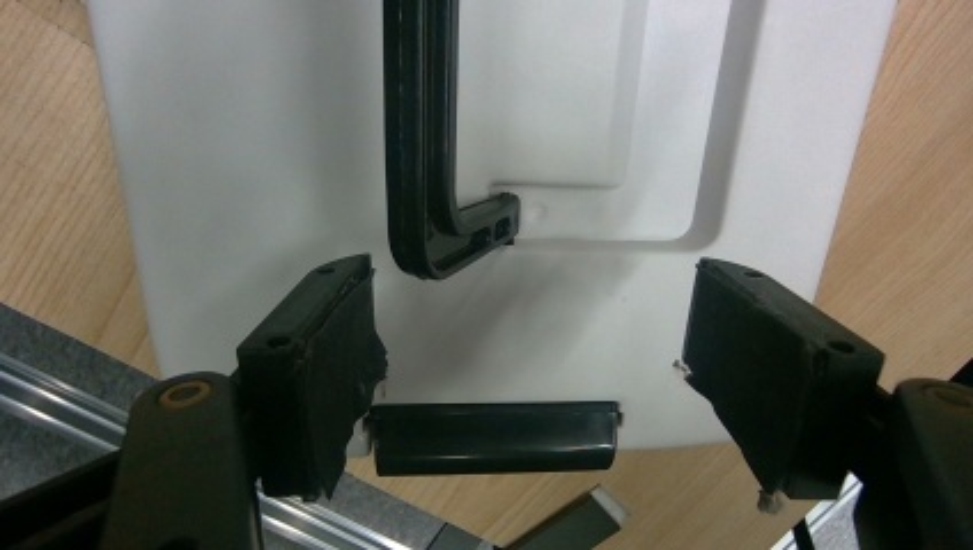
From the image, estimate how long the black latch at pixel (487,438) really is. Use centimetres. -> 7.0 centimetres
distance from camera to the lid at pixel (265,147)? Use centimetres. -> 11.8 centimetres
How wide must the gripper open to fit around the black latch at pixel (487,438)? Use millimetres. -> 20 millimetres
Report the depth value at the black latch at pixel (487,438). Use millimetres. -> 142 millimetres
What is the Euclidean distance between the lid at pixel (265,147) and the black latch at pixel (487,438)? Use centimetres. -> 9.7 centimetres
